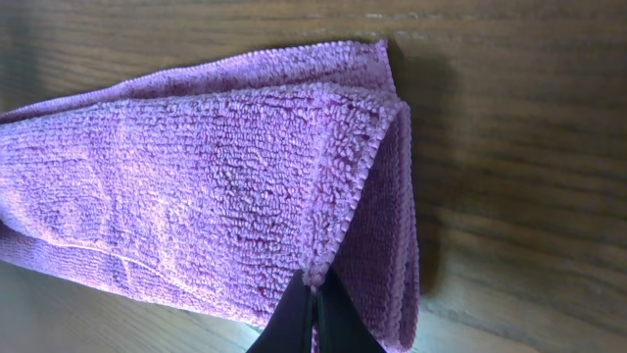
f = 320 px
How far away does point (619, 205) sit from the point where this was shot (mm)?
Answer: 90 millimeters.
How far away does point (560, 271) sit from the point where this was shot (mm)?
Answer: 97 millimeters.
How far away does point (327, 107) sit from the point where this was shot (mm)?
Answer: 103 millimeters.
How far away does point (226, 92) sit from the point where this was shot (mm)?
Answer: 133 millimeters.
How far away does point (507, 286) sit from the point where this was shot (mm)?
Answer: 104 millimeters.
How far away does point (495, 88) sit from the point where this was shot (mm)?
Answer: 103 millimeters.
